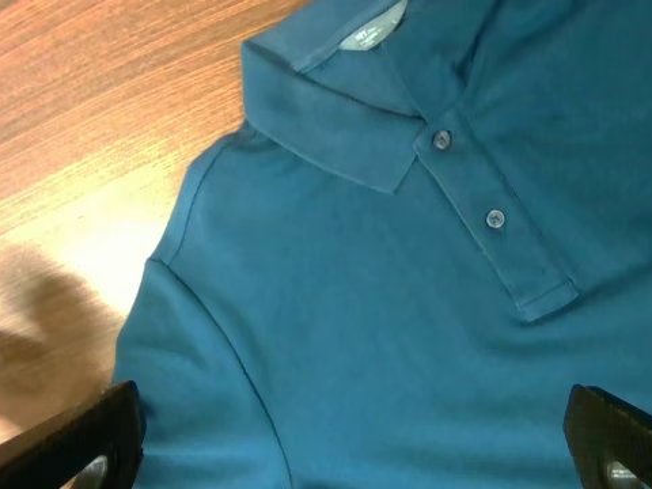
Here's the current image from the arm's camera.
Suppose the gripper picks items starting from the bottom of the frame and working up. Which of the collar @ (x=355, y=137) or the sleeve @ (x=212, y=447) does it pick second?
the collar

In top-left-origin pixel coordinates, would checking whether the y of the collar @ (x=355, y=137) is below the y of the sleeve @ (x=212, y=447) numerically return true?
yes

